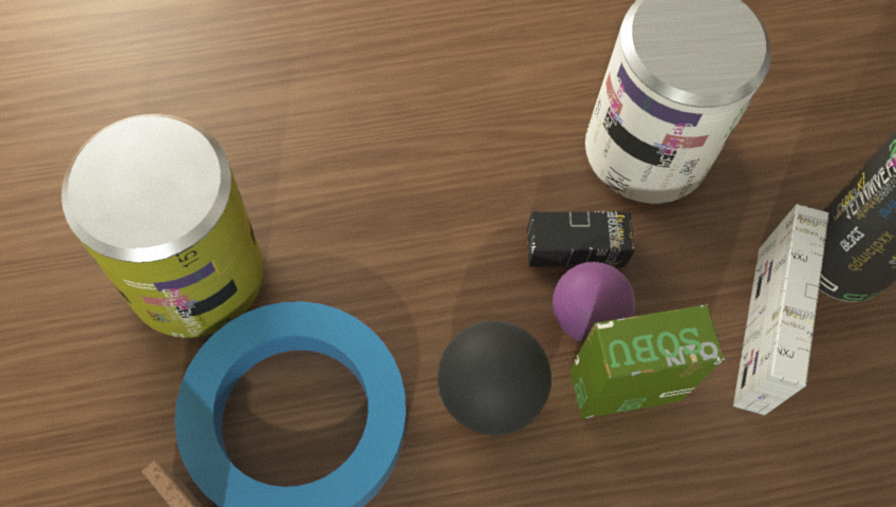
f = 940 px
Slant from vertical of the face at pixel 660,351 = 90 degrees
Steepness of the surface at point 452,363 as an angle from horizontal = 51 degrees
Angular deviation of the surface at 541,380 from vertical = 37 degrees
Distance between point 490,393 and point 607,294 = 8 centimetres
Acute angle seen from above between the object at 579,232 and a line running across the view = 1 degree
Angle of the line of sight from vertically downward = 24 degrees
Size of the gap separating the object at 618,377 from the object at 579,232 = 5 centimetres
